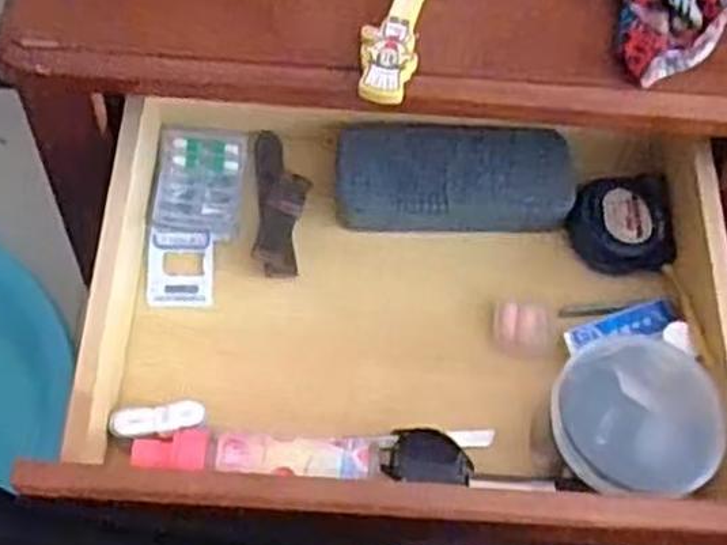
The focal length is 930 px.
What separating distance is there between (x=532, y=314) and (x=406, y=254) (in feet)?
0.30

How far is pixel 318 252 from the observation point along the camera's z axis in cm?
61.5

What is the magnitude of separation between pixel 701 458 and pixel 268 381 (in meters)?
0.26

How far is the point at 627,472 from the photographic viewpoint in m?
0.54

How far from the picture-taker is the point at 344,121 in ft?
2.07

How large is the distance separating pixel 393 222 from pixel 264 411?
0.489 ft

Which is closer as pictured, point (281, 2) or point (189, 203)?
point (281, 2)

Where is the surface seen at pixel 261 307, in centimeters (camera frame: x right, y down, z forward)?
(-6.6, 2.3, 59.7)

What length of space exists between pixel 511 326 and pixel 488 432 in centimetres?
7.0

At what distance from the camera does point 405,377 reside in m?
0.59

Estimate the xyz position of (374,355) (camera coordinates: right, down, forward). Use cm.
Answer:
(0.7, 5.3, 59.2)

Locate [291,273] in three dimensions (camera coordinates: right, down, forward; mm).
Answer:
(-47, 1, 609)

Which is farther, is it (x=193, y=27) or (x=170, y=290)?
(x=170, y=290)

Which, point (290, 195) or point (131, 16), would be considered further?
point (290, 195)

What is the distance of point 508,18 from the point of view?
54.3 cm

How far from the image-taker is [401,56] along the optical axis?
0.50 m

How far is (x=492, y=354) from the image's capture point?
0.60 metres

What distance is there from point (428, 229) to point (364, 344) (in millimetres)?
86

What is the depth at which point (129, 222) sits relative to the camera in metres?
0.56

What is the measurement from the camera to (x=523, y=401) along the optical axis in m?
0.58

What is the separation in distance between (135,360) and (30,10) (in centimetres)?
21.3
